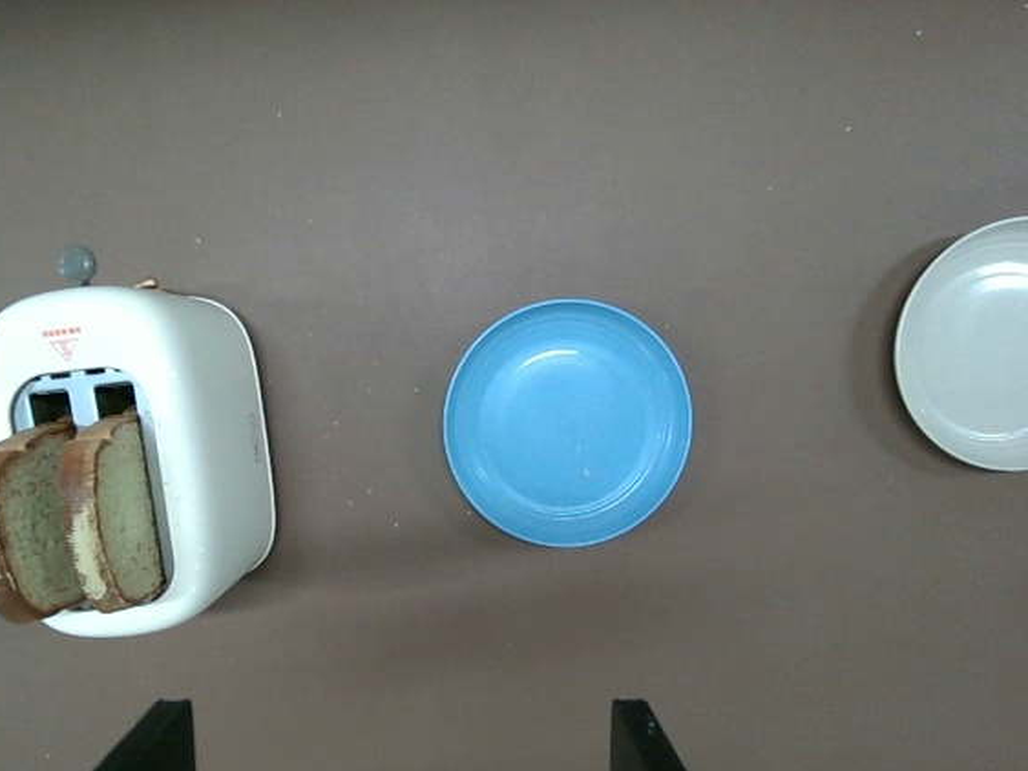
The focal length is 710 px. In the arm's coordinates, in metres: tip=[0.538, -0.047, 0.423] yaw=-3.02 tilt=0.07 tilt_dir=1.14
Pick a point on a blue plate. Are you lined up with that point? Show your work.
Blue plate: at (570, 422)
Where the gripper would land: (455, 449)
Gap right in the image ≈ 0.094 m
Gap up in the image ≈ 0.019 m
Image right, in the arm's axes = (cos(yaw), sin(yaw)) = (cos(-3.02), sin(-3.02)) = (-0.993, -0.121)
Image up, in the arm's axes = (-sin(yaw), cos(yaw)) = (0.121, -0.993)
Move = gap right * image right + gap up * image up = 0.094 * (-0.993, -0.121) + 0.019 * (0.121, -0.993) = (-0.091, -0.030) m
Goal = tip + move = (0.538, -0.047) + (-0.091, -0.030) = (0.447, -0.077) m
Length of the move = sqrt((-0.091)^2 + (-0.030)^2) = 0.096 m
Lined up (within 0.02 m)? 0.096 >= 0.02, so no
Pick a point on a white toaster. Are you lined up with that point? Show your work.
White toaster: at (198, 459)
Where the gripper would land: (455, 449)
Gap right in the image ≈ -0.159 m
Gap up in the image ≈ 0.014 m
Image right, in the arm's axes = (cos(yaw), sin(yaw)) = (cos(-3.02), sin(-3.02)) = (-0.993, -0.121)
Image up, in the arm's axes = (-sin(yaw), cos(yaw)) = (0.121, -0.993)
Move = gap right * image right + gap up * image up = -0.159 * (-0.993, -0.121) + 0.014 * (0.121, -0.993) = (0.160, 0.005) m
Goal = tip + move = (0.538, -0.047) + (0.160, 0.005) = (0.698, -0.042) m
Length of the move = sqrt(0.160^2 + 0.005^2) = 0.160 m
Lined up (within 0.02 m)? 0.160 >= 0.02, so no
